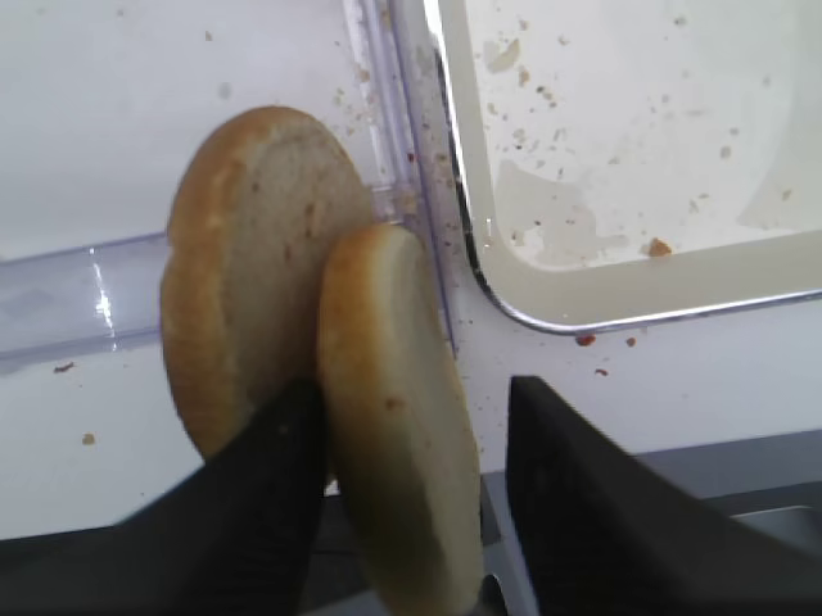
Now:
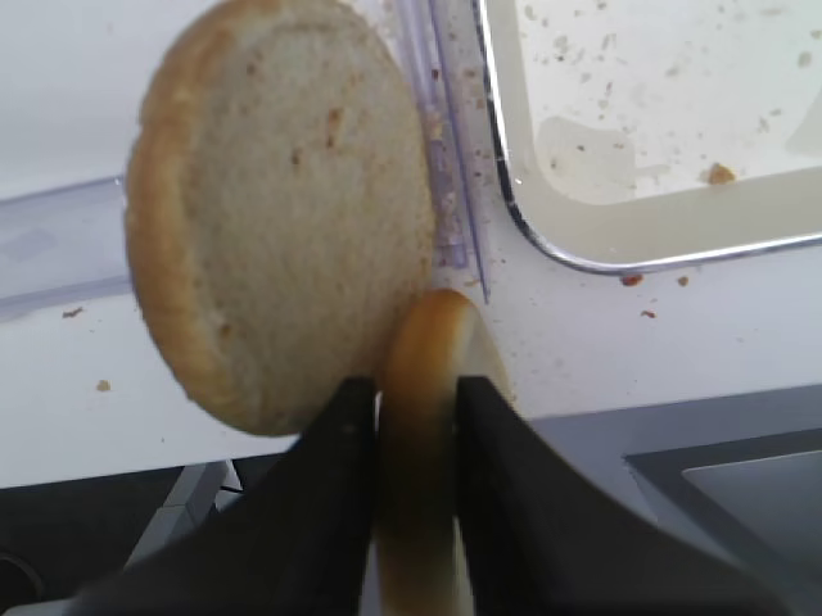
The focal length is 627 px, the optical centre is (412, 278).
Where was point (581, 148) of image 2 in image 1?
[537, 223]
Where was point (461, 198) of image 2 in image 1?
[433, 264]
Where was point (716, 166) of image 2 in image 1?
[654, 241]
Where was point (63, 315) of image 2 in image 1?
[55, 369]
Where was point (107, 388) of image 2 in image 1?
[91, 441]
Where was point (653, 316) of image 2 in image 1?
[605, 374]
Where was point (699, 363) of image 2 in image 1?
[649, 418]
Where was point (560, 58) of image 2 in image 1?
[518, 147]
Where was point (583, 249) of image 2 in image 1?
[541, 312]
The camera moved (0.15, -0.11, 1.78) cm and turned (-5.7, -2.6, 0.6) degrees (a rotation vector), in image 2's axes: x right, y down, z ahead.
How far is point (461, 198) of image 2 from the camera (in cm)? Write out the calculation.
Match in image 1: (433, 264)
Lens distortion: small
Corrected for the turn = (433, 264) rotated by (5.7, 2.6, -0.6) degrees = (461, 201)
Shift in y = 201 − 198 = 3 px, too small to triangulate
Estimated depth ≈ 17.5 cm
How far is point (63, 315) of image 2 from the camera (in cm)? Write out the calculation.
Match in image 1: (55, 369)
Lens distortion: small
Corrected for the turn = (55, 369) rotated by (5.7, 2.6, -0.6) degrees = (96, 308)
Shift in x = 96 − 63 = 33 px
Pixels from centre = 96 − 412 = -316 px
Depth = (focal length × move right − pixels from centre × move ahead) / shift = (627 × 0.15 − (-316) × 1.78) / 33 = (94.05 − (-562.48)) / 33 = 656.53 / 33 = 19.9 cm
